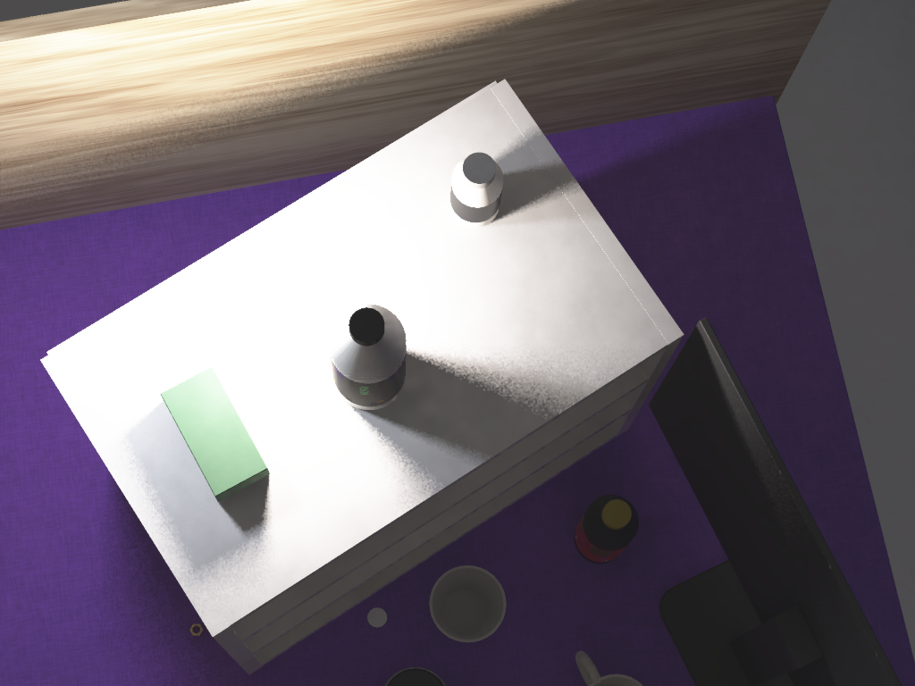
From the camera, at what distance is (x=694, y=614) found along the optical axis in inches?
85.34

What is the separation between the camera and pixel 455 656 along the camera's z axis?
2158 millimetres

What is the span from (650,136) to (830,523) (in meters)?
0.508

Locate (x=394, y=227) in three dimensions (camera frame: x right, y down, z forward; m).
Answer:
(-0.059, -0.109, 1.813)

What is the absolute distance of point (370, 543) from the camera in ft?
6.177

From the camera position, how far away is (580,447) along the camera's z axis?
220.3 centimetres

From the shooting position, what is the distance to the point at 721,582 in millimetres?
2177

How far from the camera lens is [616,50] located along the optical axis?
2090mm

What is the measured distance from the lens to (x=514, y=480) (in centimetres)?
204.7

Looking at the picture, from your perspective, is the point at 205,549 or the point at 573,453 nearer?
the point at 205,549

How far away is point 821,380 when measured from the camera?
2.249m

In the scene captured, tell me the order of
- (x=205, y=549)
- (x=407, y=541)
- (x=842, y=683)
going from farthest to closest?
(x=407, y=541) > (x=842, y=683) > (x=205, y=549)

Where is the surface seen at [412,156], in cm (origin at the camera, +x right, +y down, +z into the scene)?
(-4.3, -17.7, 183.1)

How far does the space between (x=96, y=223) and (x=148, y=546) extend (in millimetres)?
389

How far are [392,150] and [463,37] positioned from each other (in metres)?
0.203

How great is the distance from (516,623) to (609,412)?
27.9 cm

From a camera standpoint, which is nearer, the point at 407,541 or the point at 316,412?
the point at 316,412
